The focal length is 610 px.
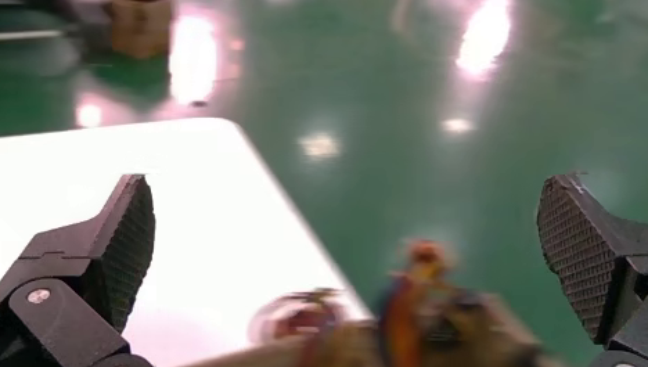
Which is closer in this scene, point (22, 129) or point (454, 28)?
point (22, 129)

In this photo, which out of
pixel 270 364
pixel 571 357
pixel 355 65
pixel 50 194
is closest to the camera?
pixel 270 364

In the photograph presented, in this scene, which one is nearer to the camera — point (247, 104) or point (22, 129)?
point (22, 129)

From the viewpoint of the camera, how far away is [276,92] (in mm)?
2936

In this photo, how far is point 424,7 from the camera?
443.6 centimetres

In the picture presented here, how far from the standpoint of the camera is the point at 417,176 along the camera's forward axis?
247.0cm

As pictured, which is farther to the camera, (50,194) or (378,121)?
(378,121)

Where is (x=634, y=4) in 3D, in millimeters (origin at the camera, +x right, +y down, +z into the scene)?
(2748, -1584, 5341)

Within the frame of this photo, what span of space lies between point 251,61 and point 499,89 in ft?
4.482

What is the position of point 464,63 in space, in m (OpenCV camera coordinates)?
(0.838, -0.723, 3.616)

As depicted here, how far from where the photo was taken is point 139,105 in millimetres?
2617

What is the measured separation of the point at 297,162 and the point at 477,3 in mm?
2946

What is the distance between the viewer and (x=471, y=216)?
90.12 inches

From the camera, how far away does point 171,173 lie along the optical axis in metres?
0.998

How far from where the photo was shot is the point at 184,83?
2.870m

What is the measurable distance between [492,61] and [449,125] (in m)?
1.010

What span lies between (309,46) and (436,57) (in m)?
0.773

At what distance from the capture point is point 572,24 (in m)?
4.590

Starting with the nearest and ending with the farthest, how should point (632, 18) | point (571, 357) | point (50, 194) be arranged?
point (50, 194), point (571, 357), point (632, 18)

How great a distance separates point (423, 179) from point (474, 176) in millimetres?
234

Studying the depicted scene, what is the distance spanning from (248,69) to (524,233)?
160.4 centimetres

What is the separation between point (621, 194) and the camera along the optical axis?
259.6 cm

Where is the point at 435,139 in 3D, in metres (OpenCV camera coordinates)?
(0.505, -0.204, 2.764)
